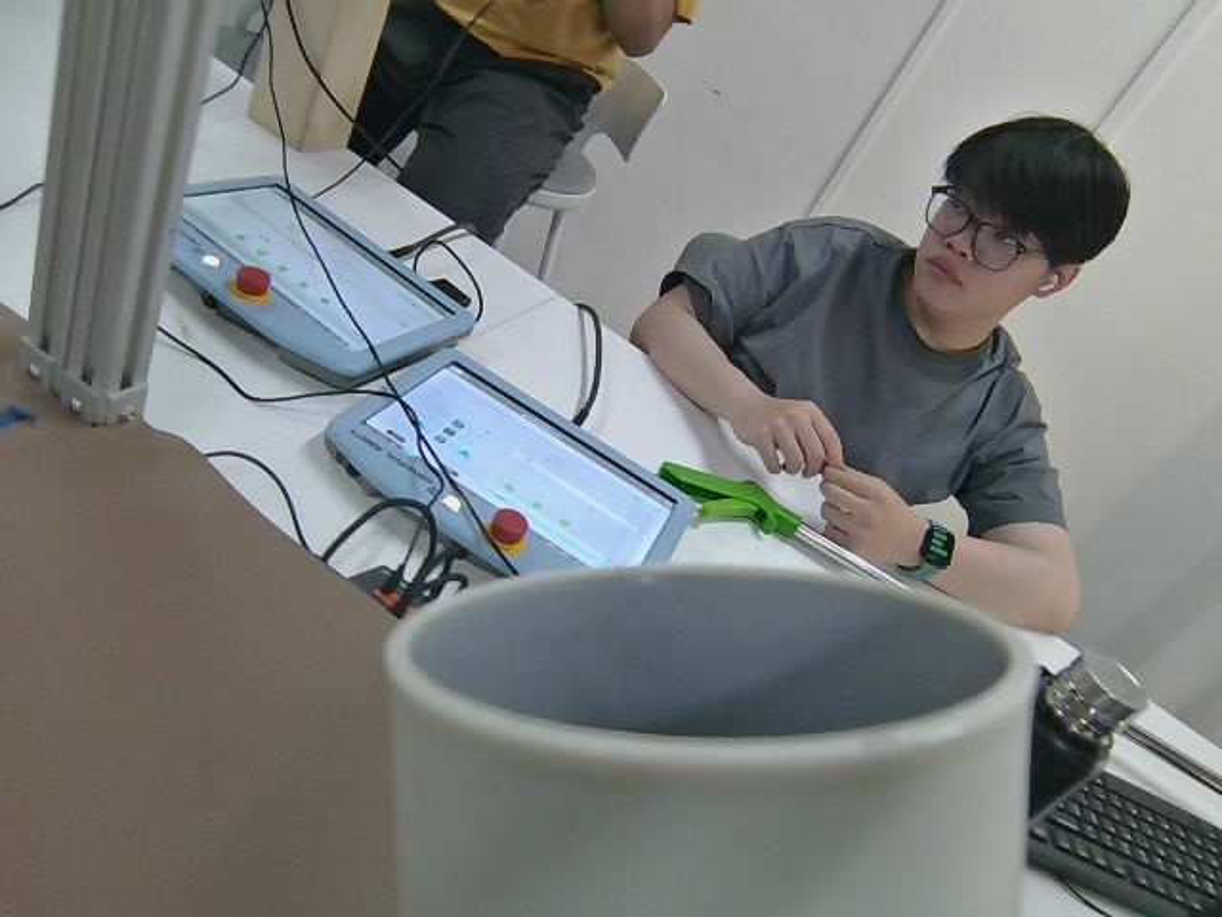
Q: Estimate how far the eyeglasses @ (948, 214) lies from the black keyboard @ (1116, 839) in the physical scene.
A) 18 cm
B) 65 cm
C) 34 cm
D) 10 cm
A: B
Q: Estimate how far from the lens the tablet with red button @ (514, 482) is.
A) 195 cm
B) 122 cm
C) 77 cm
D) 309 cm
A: C
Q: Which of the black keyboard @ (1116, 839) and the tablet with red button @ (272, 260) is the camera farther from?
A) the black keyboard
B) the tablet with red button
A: B
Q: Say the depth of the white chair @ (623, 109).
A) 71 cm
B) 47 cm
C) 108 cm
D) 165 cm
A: D
